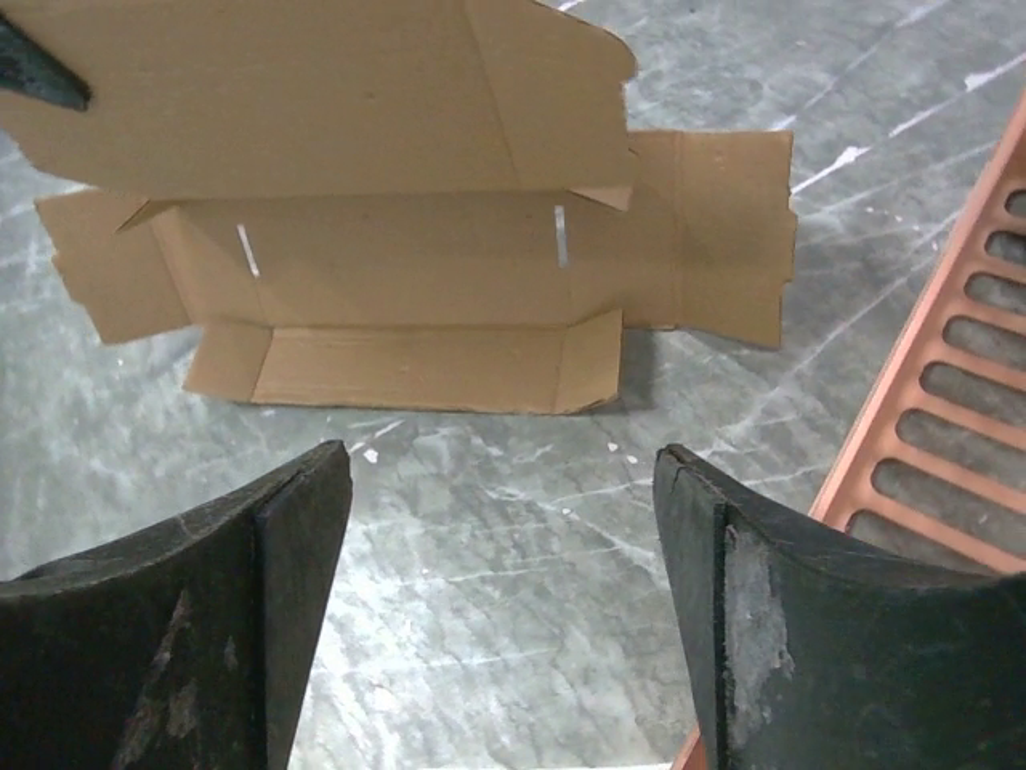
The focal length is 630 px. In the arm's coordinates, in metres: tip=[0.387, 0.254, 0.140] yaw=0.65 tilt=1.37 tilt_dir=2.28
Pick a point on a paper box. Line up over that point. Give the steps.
Paper box: pixel (404, 225)
Where the gripper would land: (606, 562)
Gap right in the picture ≈ -0.076 m
Gap up in the picture ≈ 0.144 m
Picture right, in the arm's axes = (cos(yaw), sin(yaw)) = (cos(0.65), sin(0.65)) = (0.796, 0.605)
Picture up, in the arm's axes = (-sin(yaw), cos(yaw)) = (-0.605, 0.796)
Move = gap right * picture right + gap up * picture up = -0.076 * (0.796, 0.605) + 0.144 * (-0.605, 0.796) = (-0.148, 0.069) m
New position = tip + move = (0.387, 0.254) + (-0.148, 0.069) = (0.239, 0.323) m
Length of the move = sqrt((-0.148)^2 + 0.069^2) = 0.163 m
Already lined up (within 0.02 m)? 0.163 >= 0.02, so no
